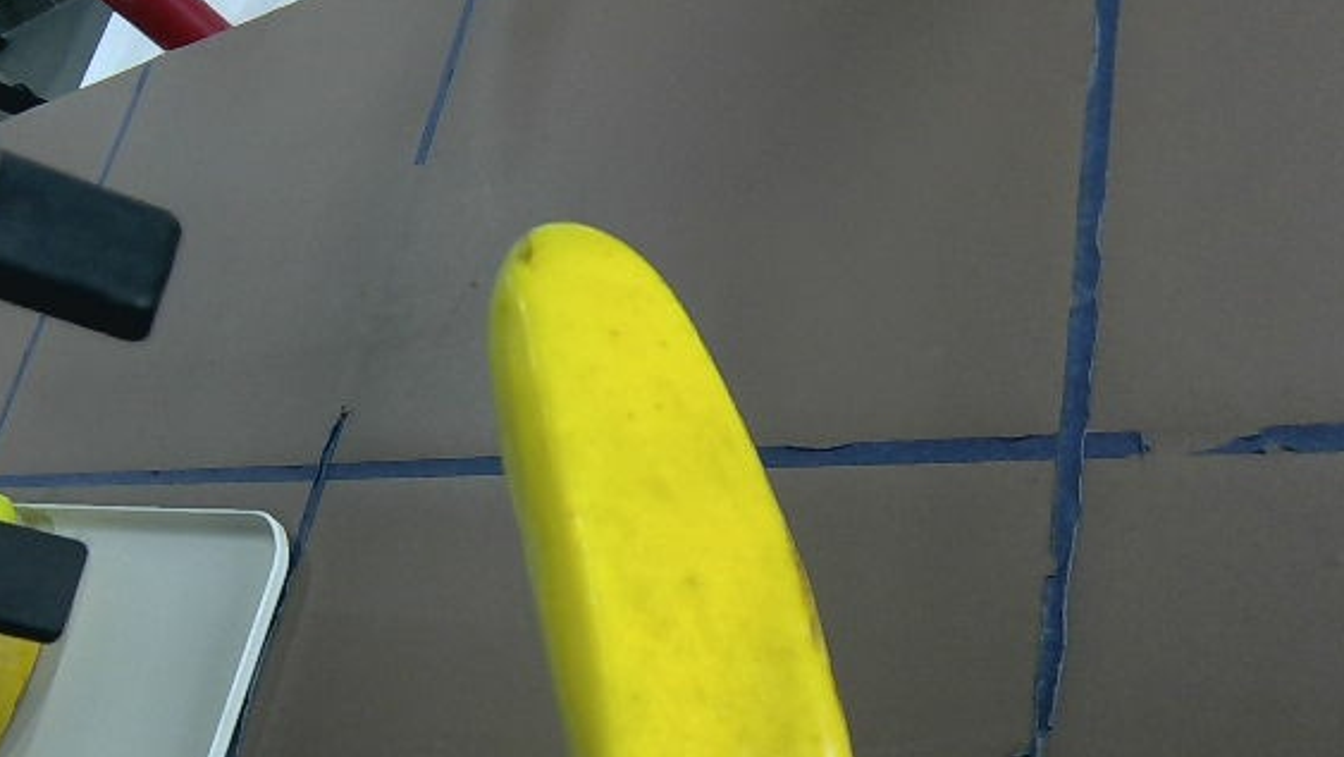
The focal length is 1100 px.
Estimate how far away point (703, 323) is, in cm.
50.7
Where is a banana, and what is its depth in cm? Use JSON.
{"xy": [705, 719], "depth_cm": 12.4}
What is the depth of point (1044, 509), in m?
0.389
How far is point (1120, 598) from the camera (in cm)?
36.4
